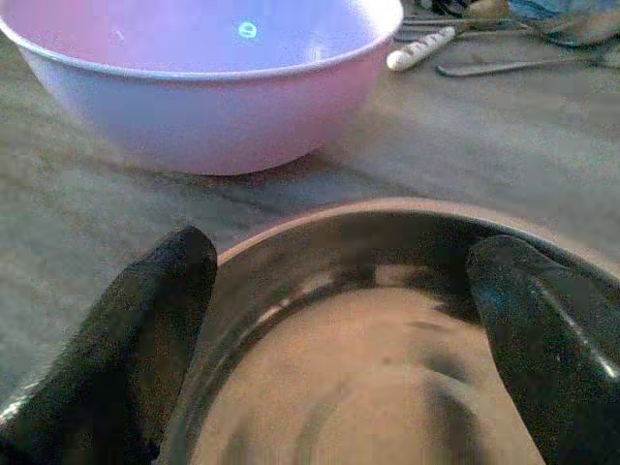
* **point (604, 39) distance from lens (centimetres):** 27.5
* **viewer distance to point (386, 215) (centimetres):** 11.7
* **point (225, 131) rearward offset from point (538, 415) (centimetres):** 4.8
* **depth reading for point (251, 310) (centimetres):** 11.5
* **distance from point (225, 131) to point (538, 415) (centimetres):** 10.3
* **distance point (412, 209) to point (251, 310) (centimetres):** 5.6
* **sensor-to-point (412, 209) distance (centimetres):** 11.6
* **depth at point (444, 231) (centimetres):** 11.7
